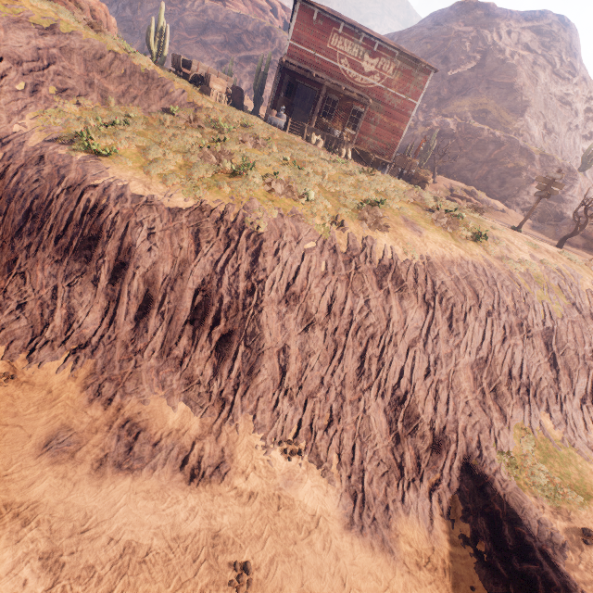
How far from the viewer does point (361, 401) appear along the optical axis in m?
8.94

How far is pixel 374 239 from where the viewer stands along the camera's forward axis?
10.5m

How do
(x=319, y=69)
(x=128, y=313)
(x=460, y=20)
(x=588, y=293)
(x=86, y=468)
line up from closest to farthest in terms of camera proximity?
1. (x=86, y=468)
2. (x=128, y=313)
3. (x=588, y=293)
4. (x=319, y=69)
5. (x=460, y=20)

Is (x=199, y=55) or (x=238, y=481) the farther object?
(x=199, y=55)

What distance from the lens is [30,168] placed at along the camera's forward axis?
360 inches

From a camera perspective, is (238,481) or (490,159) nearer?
(238,481)

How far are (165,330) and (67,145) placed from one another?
730 centimetres

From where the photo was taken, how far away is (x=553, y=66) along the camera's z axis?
4406cm

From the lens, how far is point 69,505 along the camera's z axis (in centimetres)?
582

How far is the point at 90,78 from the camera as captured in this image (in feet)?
41.9

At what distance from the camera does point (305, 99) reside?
2752cm

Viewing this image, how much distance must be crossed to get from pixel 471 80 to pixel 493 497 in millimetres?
55036

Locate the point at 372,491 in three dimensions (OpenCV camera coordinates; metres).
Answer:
(2.08, 5.31, 8.07)

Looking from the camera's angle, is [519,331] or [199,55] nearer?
[519,331]

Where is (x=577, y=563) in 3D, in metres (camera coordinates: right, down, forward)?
(6.55, 6.22, 6.90)

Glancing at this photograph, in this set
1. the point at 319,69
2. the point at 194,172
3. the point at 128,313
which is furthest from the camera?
the point at 319,69

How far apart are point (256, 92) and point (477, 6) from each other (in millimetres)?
53816

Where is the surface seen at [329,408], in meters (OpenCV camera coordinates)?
(0.97, 3.30, 8.76)

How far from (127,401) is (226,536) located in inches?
161

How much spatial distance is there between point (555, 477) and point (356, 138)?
20529 millimetres

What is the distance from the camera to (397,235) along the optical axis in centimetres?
1122

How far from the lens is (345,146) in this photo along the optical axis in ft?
68.4

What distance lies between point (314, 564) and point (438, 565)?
3.29m
